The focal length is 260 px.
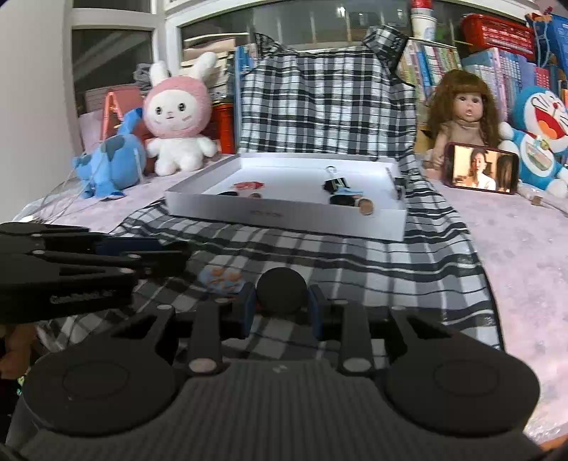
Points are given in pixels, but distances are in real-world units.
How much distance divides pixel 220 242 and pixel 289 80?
0.45m

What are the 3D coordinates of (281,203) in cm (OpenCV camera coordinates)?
(0.1, -2.3, 28.1)

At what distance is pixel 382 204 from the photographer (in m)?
0.33

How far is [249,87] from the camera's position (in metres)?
0.56

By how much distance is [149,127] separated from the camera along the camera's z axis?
1.801 feet

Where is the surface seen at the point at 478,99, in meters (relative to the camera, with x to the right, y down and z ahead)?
(0.387, -0.248, 0.366)

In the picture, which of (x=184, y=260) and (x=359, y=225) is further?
(x=359, y=225)

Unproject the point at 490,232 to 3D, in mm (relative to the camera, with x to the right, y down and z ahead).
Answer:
(262, 8, 254)

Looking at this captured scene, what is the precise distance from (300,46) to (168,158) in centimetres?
60.9

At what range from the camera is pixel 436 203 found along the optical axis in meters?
0.32

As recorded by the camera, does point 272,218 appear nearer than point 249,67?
Yes

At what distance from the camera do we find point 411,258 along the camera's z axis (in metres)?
0.23

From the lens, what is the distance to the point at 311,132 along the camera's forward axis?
55.1cm

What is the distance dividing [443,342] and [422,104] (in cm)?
57.9

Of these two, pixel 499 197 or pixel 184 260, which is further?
pixel 499 197

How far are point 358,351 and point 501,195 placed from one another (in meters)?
0.48

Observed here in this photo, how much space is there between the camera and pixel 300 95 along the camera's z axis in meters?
0.54

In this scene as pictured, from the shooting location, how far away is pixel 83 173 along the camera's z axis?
491 millimetres

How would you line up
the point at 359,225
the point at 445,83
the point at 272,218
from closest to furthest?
the point at 359,225
the point at 272,218
the point at 445,83

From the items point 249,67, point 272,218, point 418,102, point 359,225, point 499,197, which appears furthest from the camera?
point 249,67

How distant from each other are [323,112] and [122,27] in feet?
2.56

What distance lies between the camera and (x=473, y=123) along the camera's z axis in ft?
1.30

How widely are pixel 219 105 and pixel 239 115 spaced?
0.07m
